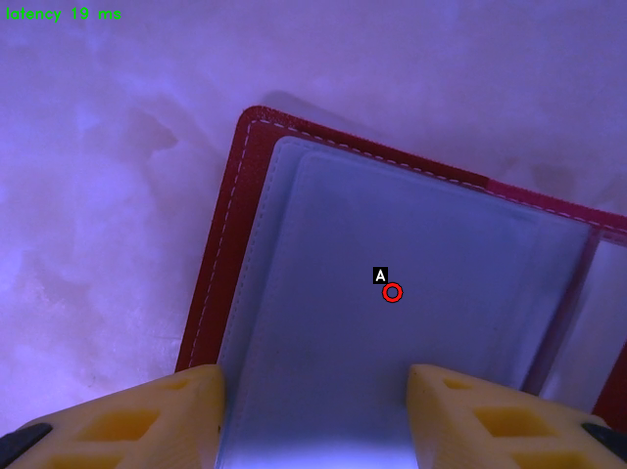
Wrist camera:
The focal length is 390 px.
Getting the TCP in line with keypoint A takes 1 in to the right and 1 in up.
